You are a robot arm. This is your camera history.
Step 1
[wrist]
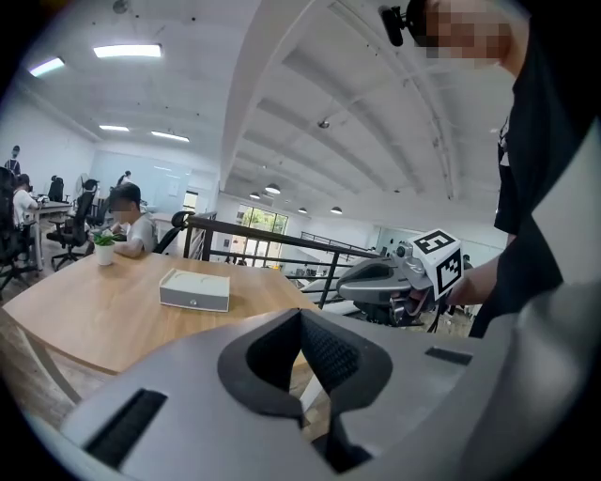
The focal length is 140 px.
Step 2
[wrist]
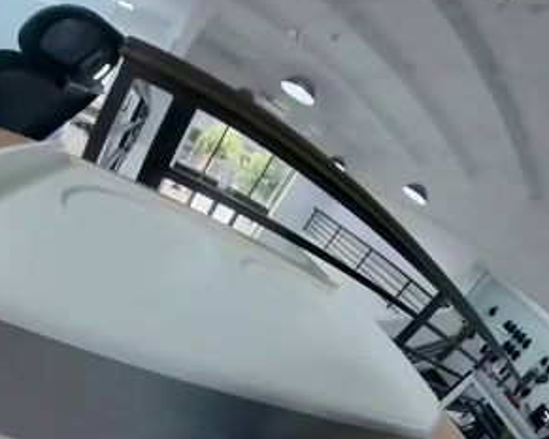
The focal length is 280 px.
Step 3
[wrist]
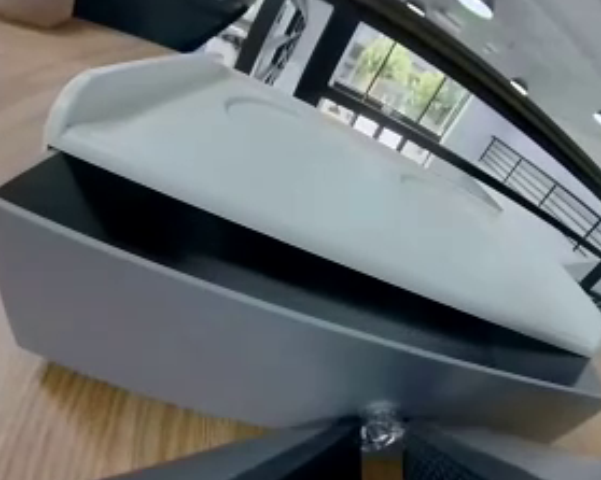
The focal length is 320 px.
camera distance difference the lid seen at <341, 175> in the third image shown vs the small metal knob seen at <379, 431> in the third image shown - 5 cm
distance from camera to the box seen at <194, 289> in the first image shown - 42 cm
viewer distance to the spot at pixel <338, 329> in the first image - 7 cm
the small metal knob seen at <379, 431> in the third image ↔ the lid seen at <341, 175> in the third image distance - 11 cm
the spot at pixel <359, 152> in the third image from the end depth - 385 cm
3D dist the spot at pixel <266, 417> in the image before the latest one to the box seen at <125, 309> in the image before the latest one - 6 cm
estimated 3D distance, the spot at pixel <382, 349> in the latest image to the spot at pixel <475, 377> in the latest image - 4 cm
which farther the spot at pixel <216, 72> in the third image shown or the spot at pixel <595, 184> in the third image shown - the spot at pixel <595, 184> in the third image shown
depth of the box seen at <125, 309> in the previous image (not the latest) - 7 cm
